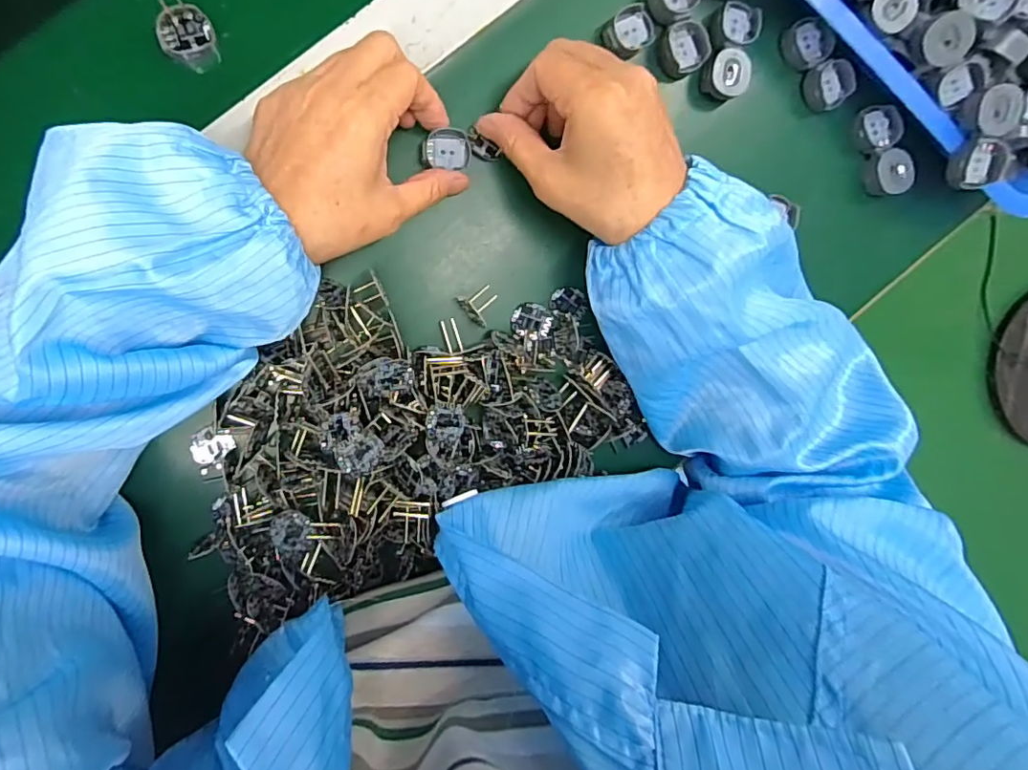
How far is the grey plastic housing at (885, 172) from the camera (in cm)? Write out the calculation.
Edge pixels: (862, 173), (916, 173)
Real size ≈ 3.5 cm
Size in the image = 916 - 862 = 54 px
Focal length ≈ 550 px
Depth = focal length · real size / size in the image = 550 · 3.5 / 54 = 35.6 cm
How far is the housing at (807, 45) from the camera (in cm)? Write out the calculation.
Edge pixels: (783, 60), (830, 29)
Real size ≈ 3.5 cm
Size in the image = √((830 - 783)² + (60 - 29)²) = 56 px
Depth = focal length · real size / size in the image = 550 · 3.5 / 56 = 34.4 cm
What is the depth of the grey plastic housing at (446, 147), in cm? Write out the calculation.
Edge pixels: (421, 149), (471, 149)
Real size ≈ 2.9 cm
Size in the image = 471 - 421 = 50 px
Depth = focal length · real size / size in the image = 550 · 2.9 / 50 = 31.9 cm
